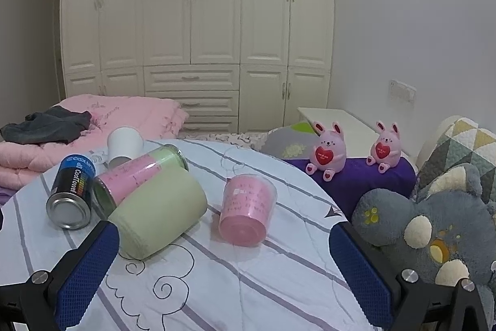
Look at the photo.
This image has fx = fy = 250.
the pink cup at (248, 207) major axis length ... 8.7 centimetres
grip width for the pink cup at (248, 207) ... 5.8 centimetres
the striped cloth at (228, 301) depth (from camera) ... 20.8 centimetres
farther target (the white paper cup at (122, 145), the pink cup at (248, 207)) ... the white paper cup
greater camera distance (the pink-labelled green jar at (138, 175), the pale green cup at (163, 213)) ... the pink-labelled green jar
